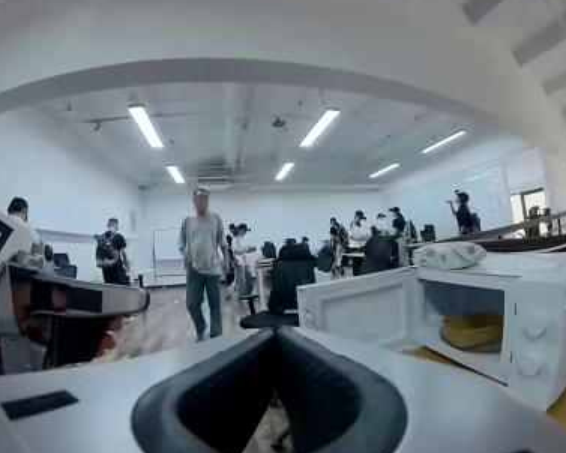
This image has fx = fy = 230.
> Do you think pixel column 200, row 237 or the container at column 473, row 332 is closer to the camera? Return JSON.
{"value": "container at column 473, row 332"}
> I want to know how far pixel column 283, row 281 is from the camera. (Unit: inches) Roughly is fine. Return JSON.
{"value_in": 90}
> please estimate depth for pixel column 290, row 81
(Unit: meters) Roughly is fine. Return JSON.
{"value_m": 1.38}
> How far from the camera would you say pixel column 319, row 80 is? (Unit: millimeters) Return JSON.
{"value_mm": 1370}
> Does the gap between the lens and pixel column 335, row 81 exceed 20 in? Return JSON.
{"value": true}
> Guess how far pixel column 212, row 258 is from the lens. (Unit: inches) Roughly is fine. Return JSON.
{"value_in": 93}
